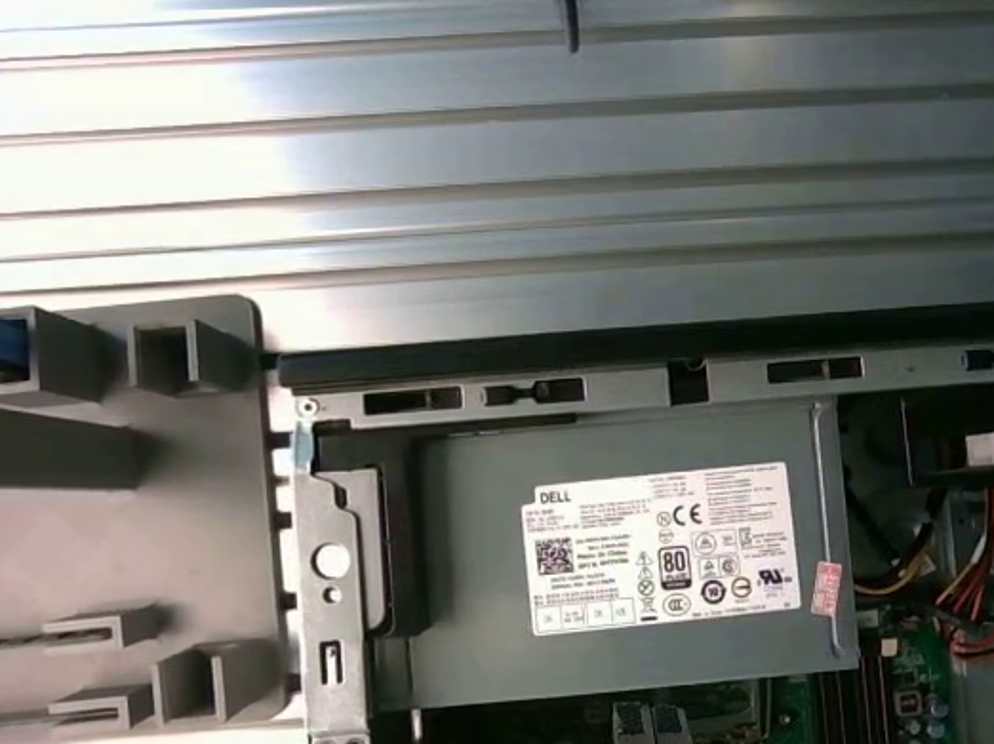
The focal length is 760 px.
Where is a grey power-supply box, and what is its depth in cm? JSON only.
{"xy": [492, 646], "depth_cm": 21.3}
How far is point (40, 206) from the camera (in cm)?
37.2
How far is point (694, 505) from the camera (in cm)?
21.7
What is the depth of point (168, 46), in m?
0.377
